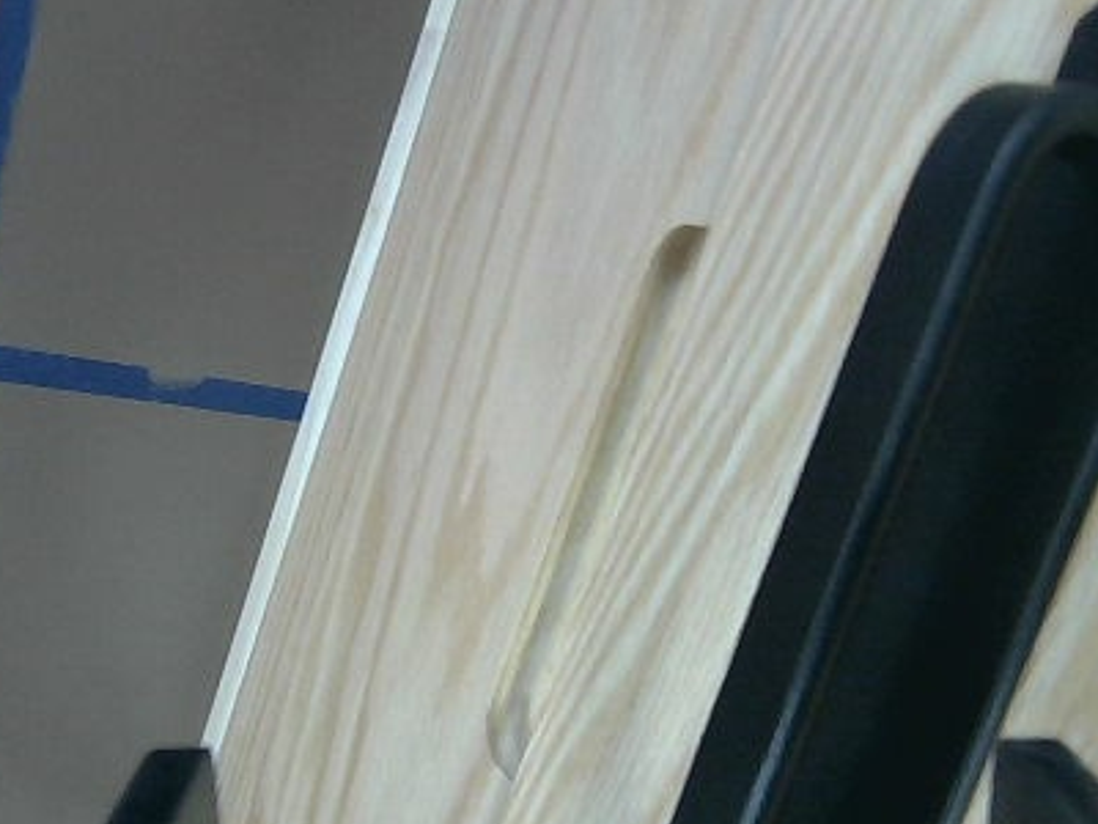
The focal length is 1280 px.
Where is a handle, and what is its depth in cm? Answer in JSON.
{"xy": [1055, 199], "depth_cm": 17.1}
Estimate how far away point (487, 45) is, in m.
0.343
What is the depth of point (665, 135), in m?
0.269
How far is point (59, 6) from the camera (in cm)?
33.0
